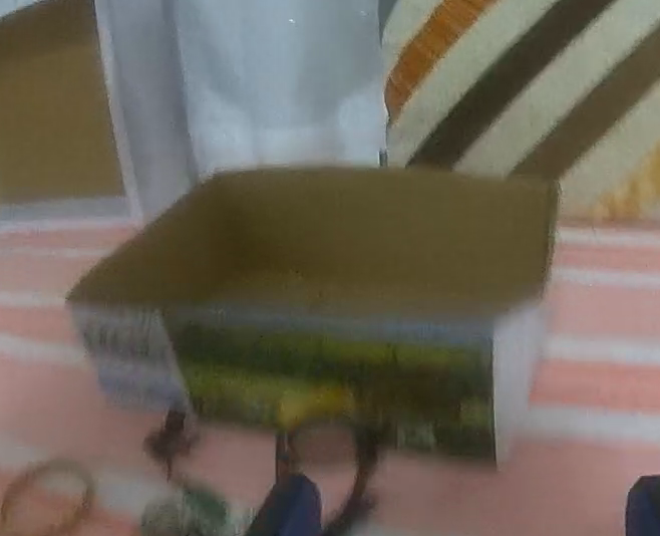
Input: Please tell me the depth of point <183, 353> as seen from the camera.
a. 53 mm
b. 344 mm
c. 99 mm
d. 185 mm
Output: b
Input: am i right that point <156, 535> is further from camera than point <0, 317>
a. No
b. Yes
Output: a
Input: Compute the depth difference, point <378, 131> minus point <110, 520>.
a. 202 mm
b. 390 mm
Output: b
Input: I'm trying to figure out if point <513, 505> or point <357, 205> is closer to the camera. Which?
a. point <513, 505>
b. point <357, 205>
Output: a
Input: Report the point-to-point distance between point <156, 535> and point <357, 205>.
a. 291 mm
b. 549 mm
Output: a
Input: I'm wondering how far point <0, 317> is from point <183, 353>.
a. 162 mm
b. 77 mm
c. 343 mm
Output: c
